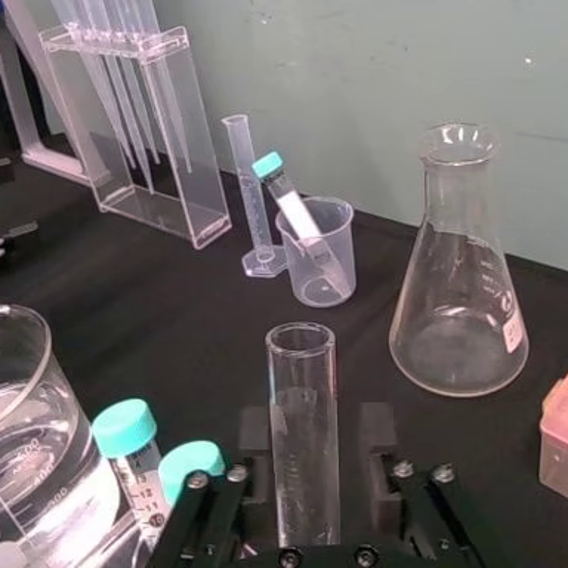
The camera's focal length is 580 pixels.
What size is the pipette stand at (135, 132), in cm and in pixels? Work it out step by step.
Physical size ≈ 19.2 cm
Endpoints: (112, 31), (158, 228)
Apparent size = √((158 − 112)² + (228 − 31)²) = 202 px
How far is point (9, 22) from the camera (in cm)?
61.3
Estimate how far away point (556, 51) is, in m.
0.609
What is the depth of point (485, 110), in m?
0.699
